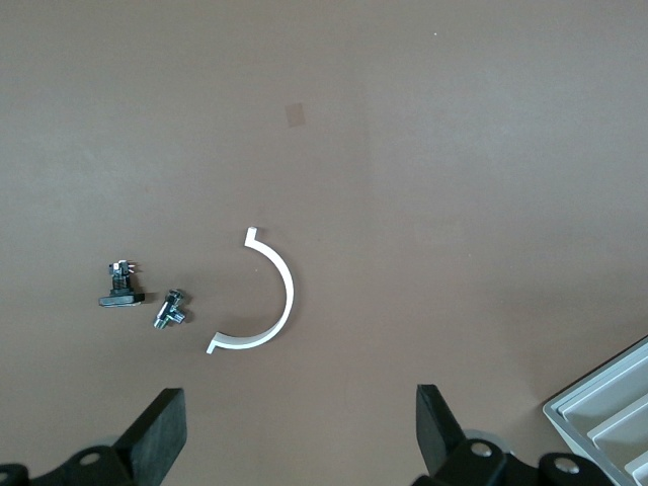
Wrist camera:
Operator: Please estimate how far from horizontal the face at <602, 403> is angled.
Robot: 15°
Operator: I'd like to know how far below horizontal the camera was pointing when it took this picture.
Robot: 82°
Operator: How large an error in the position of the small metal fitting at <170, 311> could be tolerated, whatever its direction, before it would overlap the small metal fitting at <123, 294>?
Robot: 2.8 cm
